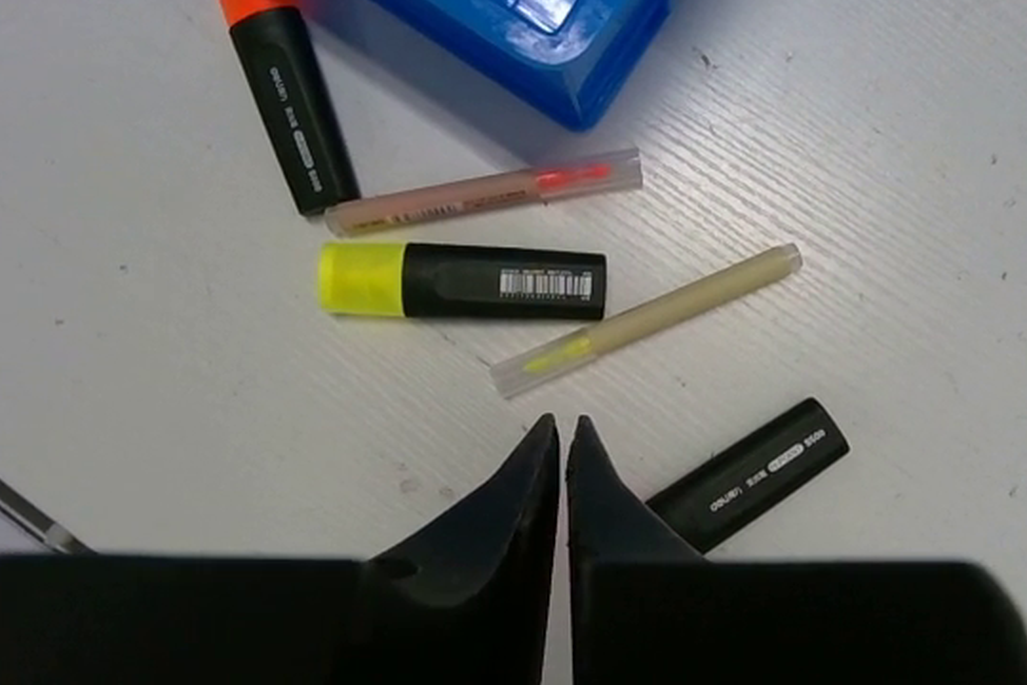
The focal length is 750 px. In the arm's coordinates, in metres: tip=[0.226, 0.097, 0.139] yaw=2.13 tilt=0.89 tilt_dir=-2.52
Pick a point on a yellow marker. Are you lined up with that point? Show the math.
Yellow marker: at (463, 280)
Where the gripper would land, going straight down: (606, 395)
Gap right in the picture ~ -0.051 m
Gap up in the picture ~ 0.041 m
Picture right, in the arm's axes = (cos(yaw), sin(yaw)) = (cos(2.13), sin(2.13)) = (-0.531, 0.848)
Picture up, in the arm's axes = (-sin(yaw), cos(yaw)) = (-0.848, -0.531)
Move = gap right * picture right + gap up * picture up = -0.051 * (-0.531, 0.848) + 0.041 * (-0.848, -0.531) = (-0.008, -0.065) m
New position = tip + move = (0.226, 0.097) + (-0.008, -0.065) = (0.218, 0.032) m
Distance to move = sqrt((-0.008)**2 + (-0.065)**2) = 0.065 m
Lined up (within 0.02 m)? 0.065 >= 0.02, so no
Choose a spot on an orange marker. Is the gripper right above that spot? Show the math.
Orange marker: at (282, 63)
Where the gripper would land, going straight down: (606, 395)
Gap right in the picture ~ -0.119 m
Gap up in the picture ~ 0.121 m
Picture right, in the arm's axes = (cos(yaw), sin(yaw)) = (cos(2.13), sin(2.13)) = (-0.531, 0.848)
Picture up, in the arm's axes = (-sin(yaw), cos(yaw)) = (-0.848, -0.531)
Move = gap right * picture right + gap up * picture up = -0.119 * (-0.531, 0.848) + 0.121 * (-0.848, -0.531) = (-0.039, -0.165) m
New position = tip + move = (0.226, 0.097) + (-0.039, -0.165) = (0.187, -0.068) m
Distance to move = sqrt((-0.039)**2 + (-0.165)**2) = 0.170 m
Lined up (within 0.02 m)? 0.170 >= 0.02, so no
